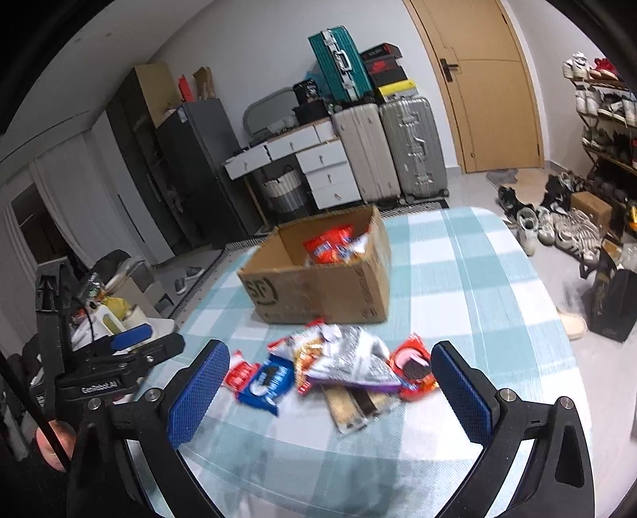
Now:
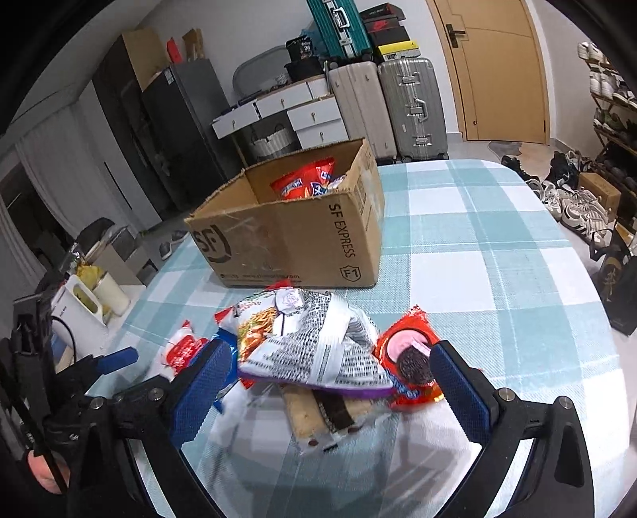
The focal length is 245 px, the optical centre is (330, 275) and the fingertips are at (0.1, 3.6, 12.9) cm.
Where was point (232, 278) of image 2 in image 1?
[275, 317]
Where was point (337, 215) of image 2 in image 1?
[360, 275]
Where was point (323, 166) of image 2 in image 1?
[344, 230]
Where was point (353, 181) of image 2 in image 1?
[370, 251]
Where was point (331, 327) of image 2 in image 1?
[362, 348]
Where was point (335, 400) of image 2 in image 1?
[362, 395]
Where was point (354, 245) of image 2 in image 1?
[372, 295]
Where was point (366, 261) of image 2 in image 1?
[380, 305]
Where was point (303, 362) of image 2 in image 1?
[347, 368]
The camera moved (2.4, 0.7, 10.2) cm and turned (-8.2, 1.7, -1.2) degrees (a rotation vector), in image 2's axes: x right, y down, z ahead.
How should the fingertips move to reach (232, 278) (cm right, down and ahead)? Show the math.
Same point in image 1: (275, 317)
Lens distortion: too large to triangulate
Estimated depth: about 30.6 cm
Right of the camera: about -13.0 cm
Down from the camera: about 0.4 cm
Offset = (right, down, depth) - fingertips = (-13.0, 0.4, 30.6) - (0.1, 3.6, 12.9) = (-13.1, -3.2, 17.7) cm
Would the fingertips close on that exact spot? no
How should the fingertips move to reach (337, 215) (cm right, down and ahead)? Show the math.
Same point in image 1: (360, 275)
Lens distortion: too large to triangulate
Estimated depth: about 19.4 cm
Right of the camera: about 0.6 cm
Down from the camera: about -4.9 cm
Offset = (right, down, depth) - fingertips = (0.6, -4.9, 19.4) - (0.1, 3.6, 12.9) = (0.5, -8.5, 6.5) cm
Would the fingertips close on that exact spot? no
